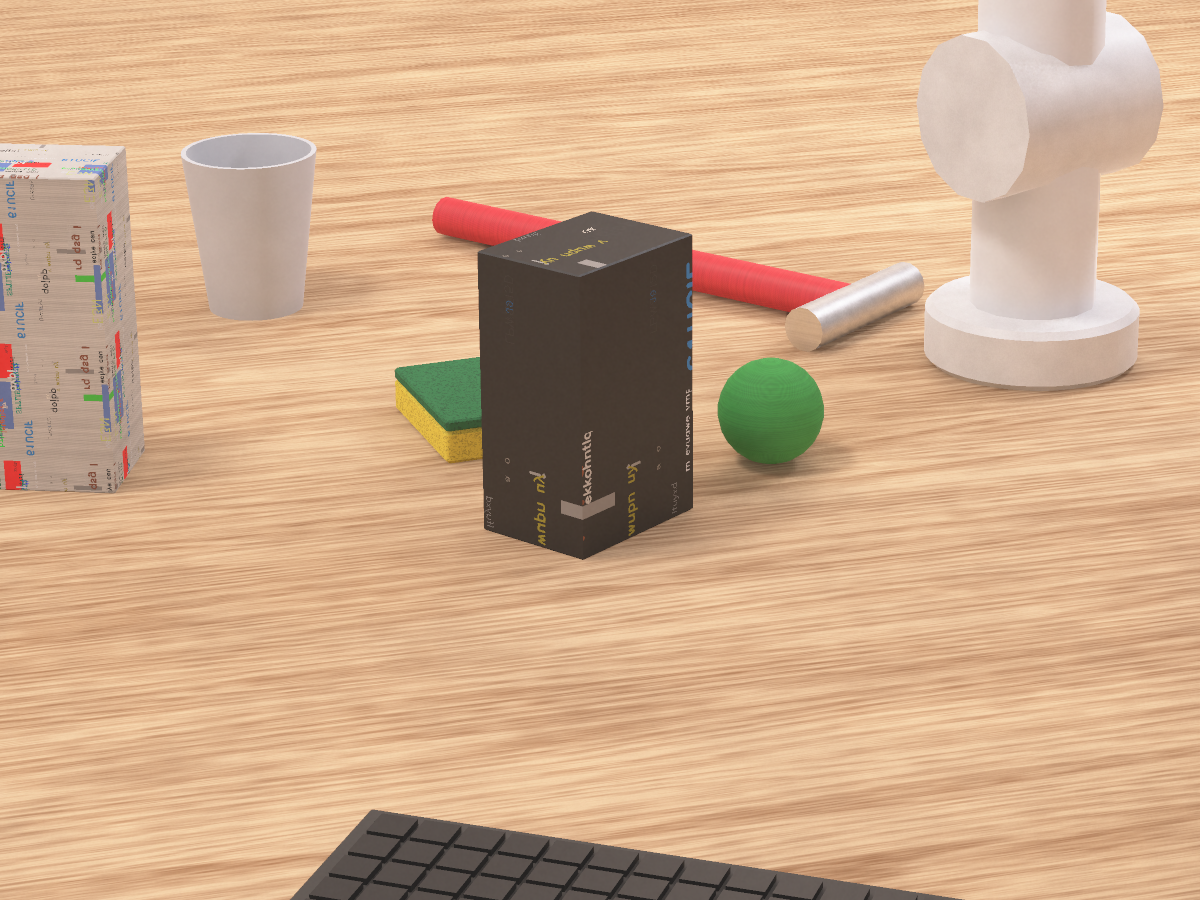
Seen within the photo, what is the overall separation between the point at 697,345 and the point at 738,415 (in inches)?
8.53

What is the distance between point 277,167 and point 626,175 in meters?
0.393

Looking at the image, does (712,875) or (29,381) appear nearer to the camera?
(712,875)

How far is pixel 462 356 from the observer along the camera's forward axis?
1937mm

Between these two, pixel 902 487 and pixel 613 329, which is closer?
pixel 613 329

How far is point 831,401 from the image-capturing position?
1.858 metres

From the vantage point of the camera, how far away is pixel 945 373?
6.233 ft

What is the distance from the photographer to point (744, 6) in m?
2.772

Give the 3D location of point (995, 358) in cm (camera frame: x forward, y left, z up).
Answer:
(186.6, -22.3, 5.2)

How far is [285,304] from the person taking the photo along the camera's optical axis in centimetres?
200.7

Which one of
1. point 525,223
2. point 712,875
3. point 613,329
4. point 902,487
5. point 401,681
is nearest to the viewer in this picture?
point 712,875

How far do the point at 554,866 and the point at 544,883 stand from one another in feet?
0.044

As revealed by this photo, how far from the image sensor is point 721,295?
2026mm

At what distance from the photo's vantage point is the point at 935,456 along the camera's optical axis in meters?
1.774

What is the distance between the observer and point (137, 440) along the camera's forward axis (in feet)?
5.832

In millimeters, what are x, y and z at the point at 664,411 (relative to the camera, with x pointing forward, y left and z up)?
(1668, -33, 19)

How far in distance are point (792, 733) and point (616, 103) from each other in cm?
109.5
